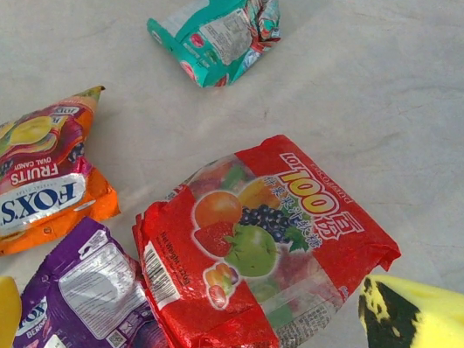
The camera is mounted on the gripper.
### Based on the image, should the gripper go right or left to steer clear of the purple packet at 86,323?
Right

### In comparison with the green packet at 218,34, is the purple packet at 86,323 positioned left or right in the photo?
Left

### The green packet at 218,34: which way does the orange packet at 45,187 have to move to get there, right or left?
Right

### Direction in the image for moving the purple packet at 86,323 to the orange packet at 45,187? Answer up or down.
Up

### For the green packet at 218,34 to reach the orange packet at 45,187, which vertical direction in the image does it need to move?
Down

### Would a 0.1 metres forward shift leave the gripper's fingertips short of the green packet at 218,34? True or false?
True

